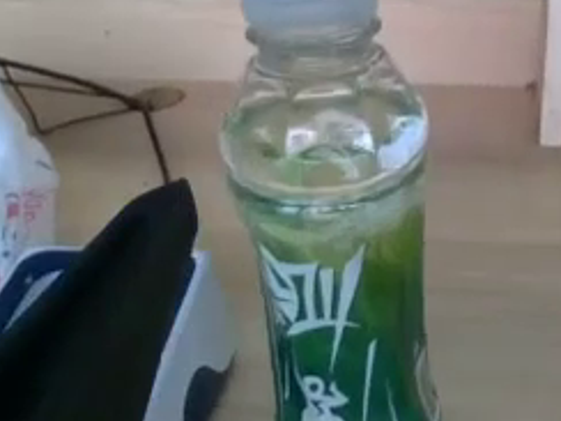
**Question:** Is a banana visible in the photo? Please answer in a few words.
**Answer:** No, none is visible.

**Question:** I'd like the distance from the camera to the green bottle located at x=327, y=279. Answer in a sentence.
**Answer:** The green bottle located at x=327, y=279 appears at a camera distance of 24.3 cm.

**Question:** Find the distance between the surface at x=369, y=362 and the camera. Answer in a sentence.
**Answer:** From the lens, the surface at x=369, y=362 is about 26.7 cm away.

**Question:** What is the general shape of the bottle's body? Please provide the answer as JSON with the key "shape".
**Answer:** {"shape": "cylindrical"}

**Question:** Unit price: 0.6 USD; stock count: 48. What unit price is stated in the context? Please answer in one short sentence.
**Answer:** The stated unit price is 0.6 USD.

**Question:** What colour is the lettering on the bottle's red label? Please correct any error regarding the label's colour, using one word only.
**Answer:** Green

